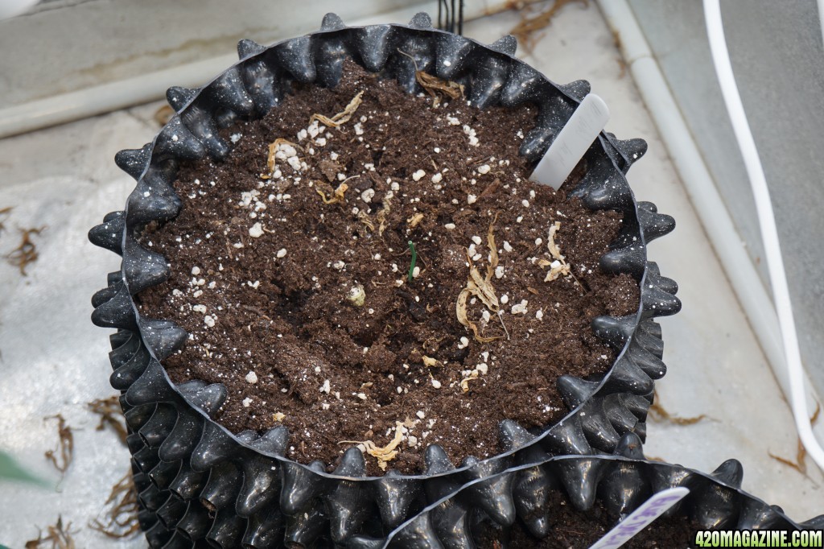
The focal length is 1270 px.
closer to camera (the point at (239, 399) vs the plastic plant marker at (641, 518))	the plastic plant marker at (641, 518)
the point at (601, 430) distance to camera	73.2 centimeters
viewer distance to the point at (418, 105)	83.6 centimeters
lens-to-point at (334, 355) distance	79.6 centimeters
